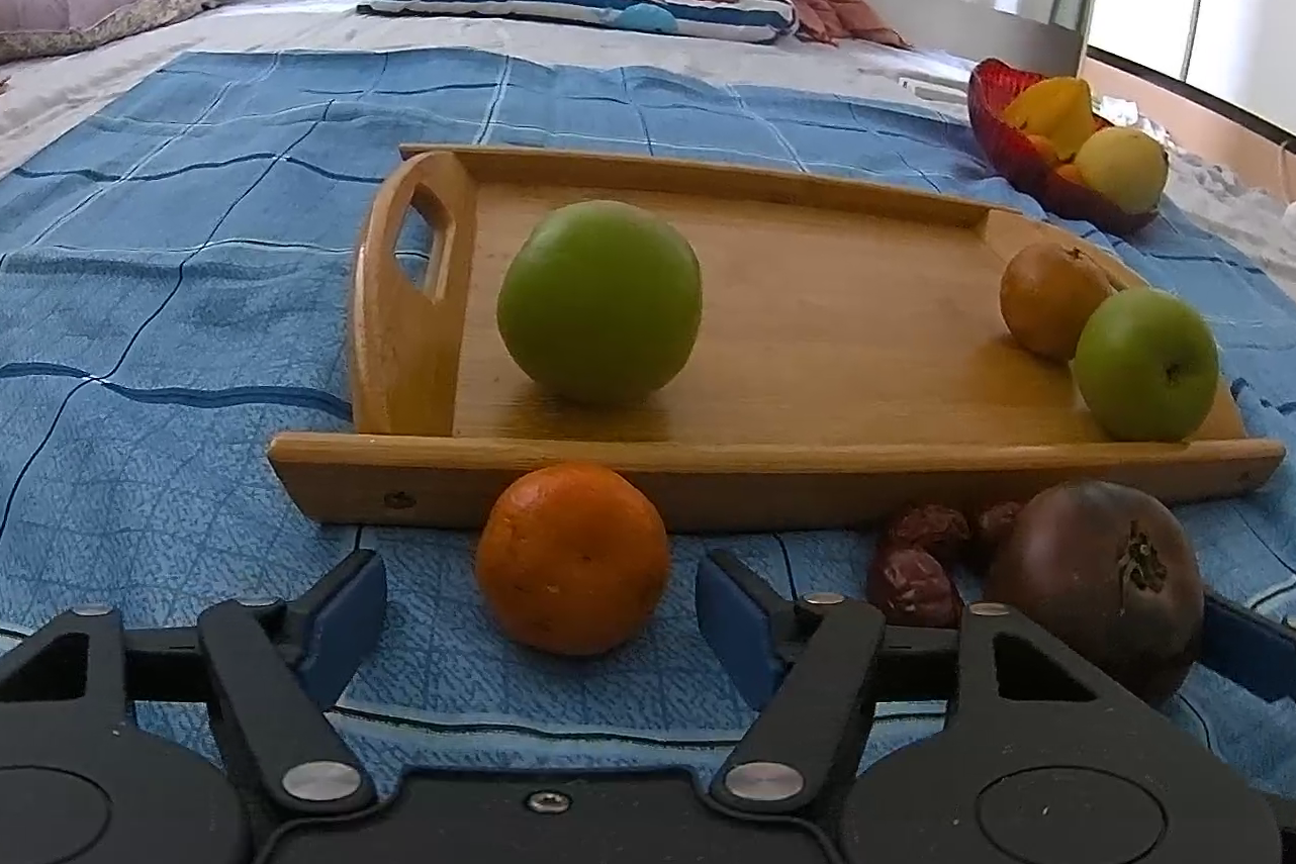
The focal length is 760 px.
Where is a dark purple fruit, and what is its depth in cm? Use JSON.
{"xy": [1097, 583], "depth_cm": 13.1}
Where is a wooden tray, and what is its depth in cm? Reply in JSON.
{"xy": [804, 351], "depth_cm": 26.9}
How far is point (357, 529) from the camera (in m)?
0.185
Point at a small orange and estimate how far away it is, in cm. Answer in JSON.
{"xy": [571, 573], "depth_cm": 14.8}
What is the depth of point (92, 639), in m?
0.078
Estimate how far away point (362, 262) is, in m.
0.233
